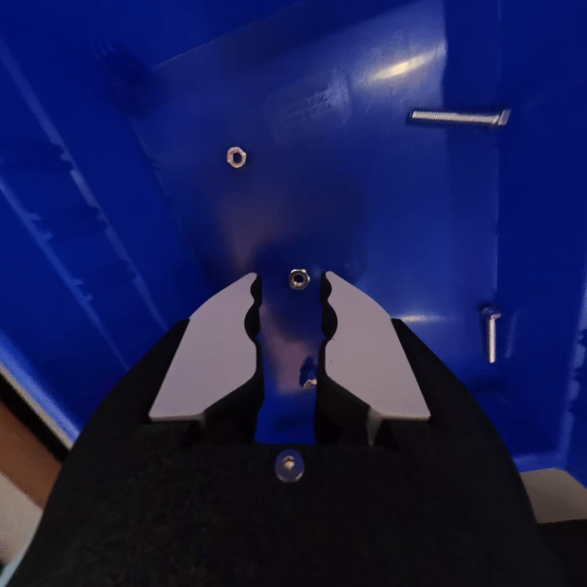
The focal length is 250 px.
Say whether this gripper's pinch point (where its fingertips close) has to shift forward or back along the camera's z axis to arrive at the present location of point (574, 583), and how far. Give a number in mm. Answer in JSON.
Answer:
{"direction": "forward", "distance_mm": 128}

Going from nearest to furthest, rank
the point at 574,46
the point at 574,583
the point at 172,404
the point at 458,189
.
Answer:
the point at 172,404
the point at 574,46
the point at 458,189
the point at 574,583

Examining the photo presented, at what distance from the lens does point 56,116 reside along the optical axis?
9.3 centimetres

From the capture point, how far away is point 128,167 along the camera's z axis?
12.2 centimetres

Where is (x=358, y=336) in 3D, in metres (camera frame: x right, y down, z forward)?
(0.023, 0.015, 0.085)

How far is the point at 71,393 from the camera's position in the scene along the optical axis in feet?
0.261

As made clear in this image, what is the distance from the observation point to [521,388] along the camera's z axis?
6.55 inches

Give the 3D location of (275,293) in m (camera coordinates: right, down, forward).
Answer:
(-0.013, 0.000, 0.168)

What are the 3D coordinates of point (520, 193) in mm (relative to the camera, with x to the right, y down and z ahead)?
(117, -51, 127)

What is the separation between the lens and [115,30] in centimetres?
10.0

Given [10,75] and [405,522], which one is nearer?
[405,522]

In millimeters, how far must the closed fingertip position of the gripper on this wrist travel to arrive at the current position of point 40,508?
331

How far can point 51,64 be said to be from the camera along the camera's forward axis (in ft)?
0.312

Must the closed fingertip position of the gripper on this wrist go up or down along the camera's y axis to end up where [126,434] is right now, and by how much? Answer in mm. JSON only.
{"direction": "down", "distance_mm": 43}

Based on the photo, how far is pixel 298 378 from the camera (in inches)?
7.75

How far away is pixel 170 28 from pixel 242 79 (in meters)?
0.033

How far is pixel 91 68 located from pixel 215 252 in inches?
3.86

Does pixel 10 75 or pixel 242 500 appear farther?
pixel 10 75

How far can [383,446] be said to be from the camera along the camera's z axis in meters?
0.064

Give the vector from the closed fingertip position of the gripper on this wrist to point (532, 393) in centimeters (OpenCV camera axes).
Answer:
(15.4, 7.3, 1.5)

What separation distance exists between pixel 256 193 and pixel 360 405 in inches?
4.90

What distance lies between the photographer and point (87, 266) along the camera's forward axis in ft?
0.303

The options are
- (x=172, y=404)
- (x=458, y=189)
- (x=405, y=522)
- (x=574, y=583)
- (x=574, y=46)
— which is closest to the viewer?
(x=405, y=522)

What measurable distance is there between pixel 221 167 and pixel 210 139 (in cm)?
1.4

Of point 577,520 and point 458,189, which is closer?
point 458,189

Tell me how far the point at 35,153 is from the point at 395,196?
0.158m

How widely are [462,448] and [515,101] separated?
15.3cm
